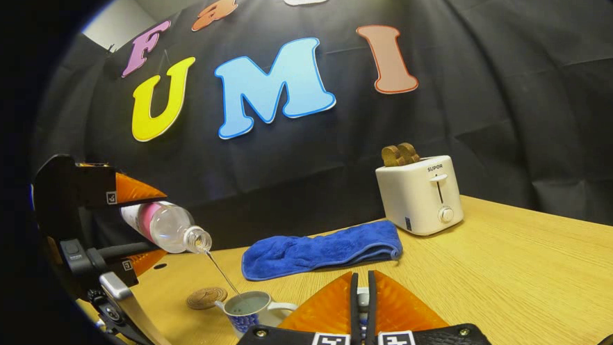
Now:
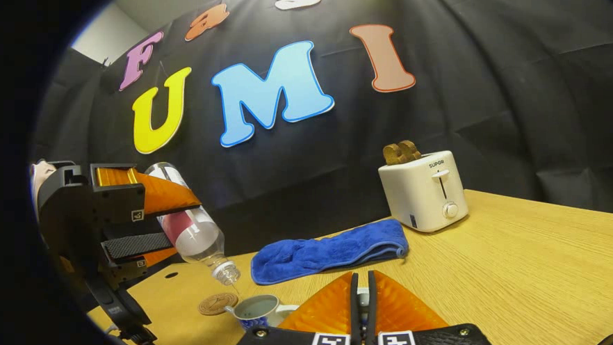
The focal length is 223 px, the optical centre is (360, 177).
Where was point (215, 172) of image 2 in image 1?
[211, 163]
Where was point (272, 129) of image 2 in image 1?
[272, 124]
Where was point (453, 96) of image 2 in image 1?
[454, 101]
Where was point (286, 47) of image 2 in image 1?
[292, 43]
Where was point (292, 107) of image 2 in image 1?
[293, 103]
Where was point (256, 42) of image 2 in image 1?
[262, 36]
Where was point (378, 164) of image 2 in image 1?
[376, 165]
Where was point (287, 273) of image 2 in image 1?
[278, 270]
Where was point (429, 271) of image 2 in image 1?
[423, 274]
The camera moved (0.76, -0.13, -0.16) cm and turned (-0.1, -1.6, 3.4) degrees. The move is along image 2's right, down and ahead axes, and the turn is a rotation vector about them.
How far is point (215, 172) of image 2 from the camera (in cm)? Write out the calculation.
Match in image 1: (211, 163)
Lens distortion: too large to triangulate
Depth by eye ~ 61.1 cm
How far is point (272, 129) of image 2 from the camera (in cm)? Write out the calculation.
Match in image 1: (272, 124)
Lens distortion: too large to triangulate
Depth by eye ~ 63.7 cm
